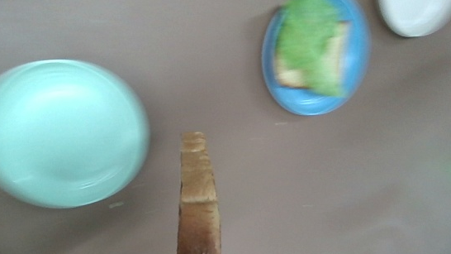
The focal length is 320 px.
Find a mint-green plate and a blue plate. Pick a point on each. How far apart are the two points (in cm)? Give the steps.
Mint-green plate: pixel (59, 128), depth ≈ 43.9 cm
Blue plate: pixel (303, 102), depth ≈ 55.9 cm
Gap in the image plane ≈ 37.3 cm
Depth gap = 55.9 - 43.9 = 12.0 cm
Total distance = sqrt(gap in the image plane^2 + depth gap^2) = sqrt(37.3^2 + 12.0^2) = 39.2 cm
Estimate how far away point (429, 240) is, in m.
0.862
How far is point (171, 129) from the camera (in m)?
0.504
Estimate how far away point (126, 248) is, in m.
0.541
